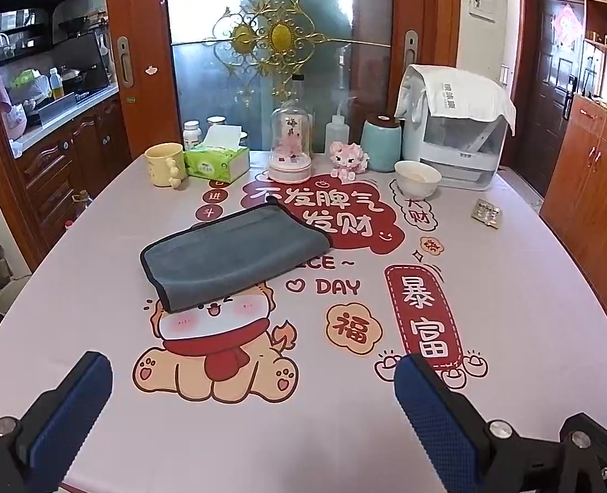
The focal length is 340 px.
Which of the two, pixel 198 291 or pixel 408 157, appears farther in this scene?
pixel 408 157

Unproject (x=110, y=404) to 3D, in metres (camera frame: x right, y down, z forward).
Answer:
(-0.227, 0.194, 0.327)

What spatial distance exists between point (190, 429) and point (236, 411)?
0.190ft

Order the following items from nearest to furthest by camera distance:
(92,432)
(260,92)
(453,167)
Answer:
(92,432)
(453,167)
(260,92)

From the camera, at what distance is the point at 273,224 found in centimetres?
62.7

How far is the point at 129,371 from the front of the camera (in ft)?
1.21

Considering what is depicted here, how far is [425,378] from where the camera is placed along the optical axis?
94mm

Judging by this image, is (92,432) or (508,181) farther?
(508,181)

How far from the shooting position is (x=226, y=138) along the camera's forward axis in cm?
76.9

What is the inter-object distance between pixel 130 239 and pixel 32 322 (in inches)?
9.91

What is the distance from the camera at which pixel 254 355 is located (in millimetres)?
413

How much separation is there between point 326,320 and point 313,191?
368 mm

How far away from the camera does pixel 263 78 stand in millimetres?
861

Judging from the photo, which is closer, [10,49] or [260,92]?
[260,92]

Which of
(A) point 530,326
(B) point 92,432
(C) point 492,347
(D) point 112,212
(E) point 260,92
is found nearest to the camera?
(B) point 92,432

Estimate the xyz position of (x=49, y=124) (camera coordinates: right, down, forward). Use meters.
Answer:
(-1.247, -0.647, 1.264)

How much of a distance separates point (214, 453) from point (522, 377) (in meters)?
0.43

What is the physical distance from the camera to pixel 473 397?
37.5 centimetres

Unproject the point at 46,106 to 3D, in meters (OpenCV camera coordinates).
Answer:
(-1.278, -0.757, 1.254)

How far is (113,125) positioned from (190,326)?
2028mm

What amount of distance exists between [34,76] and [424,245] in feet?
6.34

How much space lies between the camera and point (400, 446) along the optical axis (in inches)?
12.85

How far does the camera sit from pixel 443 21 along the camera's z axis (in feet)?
2.31
